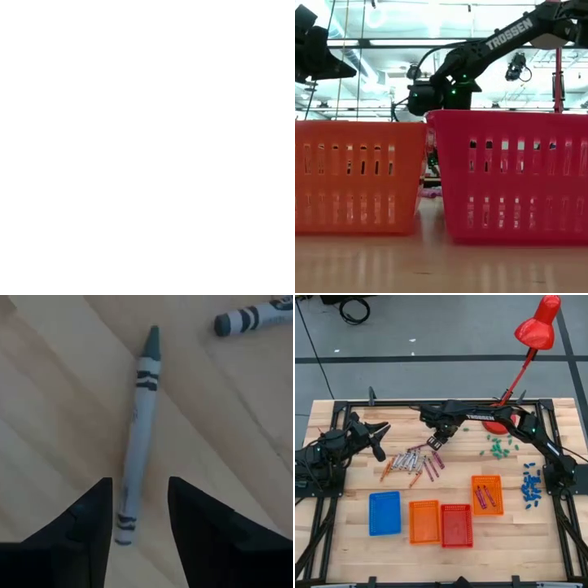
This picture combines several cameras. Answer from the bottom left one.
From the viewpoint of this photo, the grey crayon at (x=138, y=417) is 0.109 m away.
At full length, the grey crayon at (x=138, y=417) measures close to 0.095 m.
